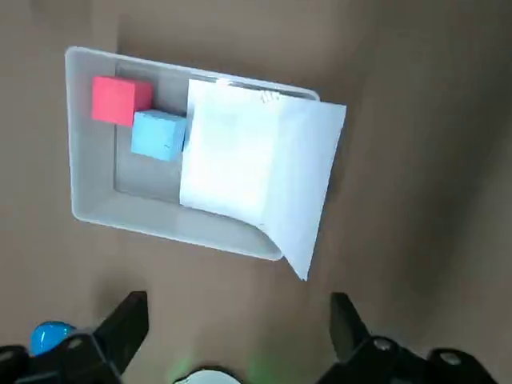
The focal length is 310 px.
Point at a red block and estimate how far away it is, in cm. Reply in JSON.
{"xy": [118, 96], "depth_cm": 43.3}
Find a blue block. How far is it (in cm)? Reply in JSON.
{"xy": [158, 131], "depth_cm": 44.5}
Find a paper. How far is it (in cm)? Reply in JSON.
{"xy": [258, 155], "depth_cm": 50.0}
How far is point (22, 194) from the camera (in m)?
0.57
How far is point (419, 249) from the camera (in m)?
0.53
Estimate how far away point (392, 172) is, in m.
0.49
